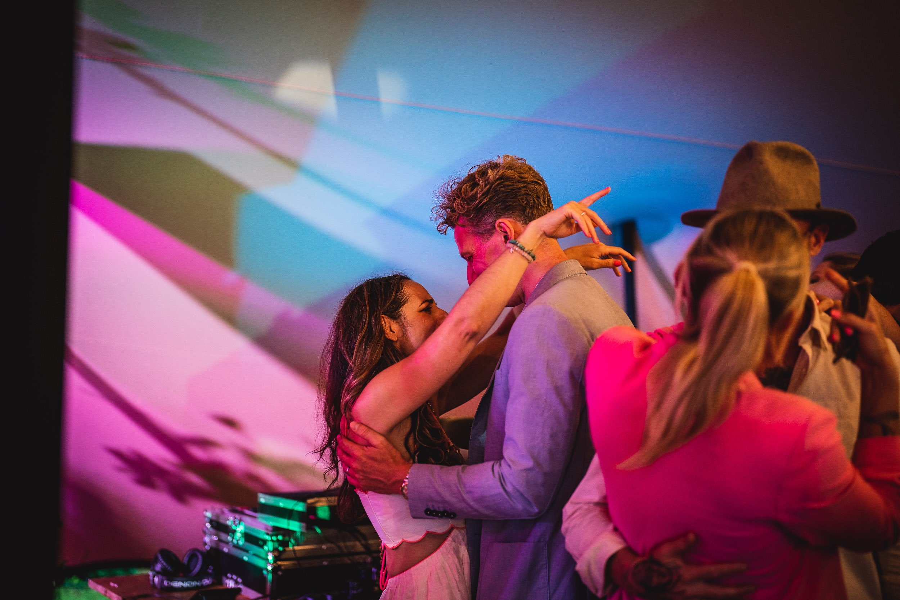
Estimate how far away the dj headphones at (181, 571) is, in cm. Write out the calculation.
Opposite edges: (149, 573), (213, 573)
Real size ≈ 29.1 cm
Apparent size = 213 − 149 = 64 px
Focal length ≈ 570 px
Depth = focal length × real size / apparent size = 570 × 29.1 / 64 = 259.2 cm
